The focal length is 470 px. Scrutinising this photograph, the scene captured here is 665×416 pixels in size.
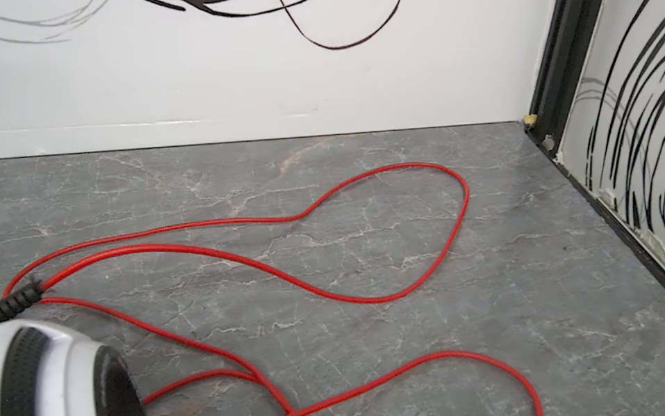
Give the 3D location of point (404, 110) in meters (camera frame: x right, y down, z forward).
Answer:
(0.075, -0.091, 0.494)

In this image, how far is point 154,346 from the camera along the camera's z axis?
0.257 metres

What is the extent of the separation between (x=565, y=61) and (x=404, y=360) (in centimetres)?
35.6

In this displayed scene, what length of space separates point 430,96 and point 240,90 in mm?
191

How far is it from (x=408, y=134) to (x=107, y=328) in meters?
0.302

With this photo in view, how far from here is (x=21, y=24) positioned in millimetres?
432

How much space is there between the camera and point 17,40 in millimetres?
437

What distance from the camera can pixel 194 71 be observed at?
459 millimetres

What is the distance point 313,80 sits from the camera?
0.473 meters

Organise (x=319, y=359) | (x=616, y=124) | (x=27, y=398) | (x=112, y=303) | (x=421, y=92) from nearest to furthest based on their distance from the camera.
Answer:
(x=27, y=398) → (x=319, y=359) → (x=112, y=303) → (x=616, y=124) → (x=421, y=92)

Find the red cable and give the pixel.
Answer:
(406, 295)

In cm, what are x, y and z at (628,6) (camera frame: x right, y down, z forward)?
(25.2, -15.7, 40.4)

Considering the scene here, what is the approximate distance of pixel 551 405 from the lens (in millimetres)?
217

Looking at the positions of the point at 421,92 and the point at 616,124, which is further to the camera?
the point at 421,92

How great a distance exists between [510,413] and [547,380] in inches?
1.19

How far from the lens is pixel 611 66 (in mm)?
425

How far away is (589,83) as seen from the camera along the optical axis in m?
0.456
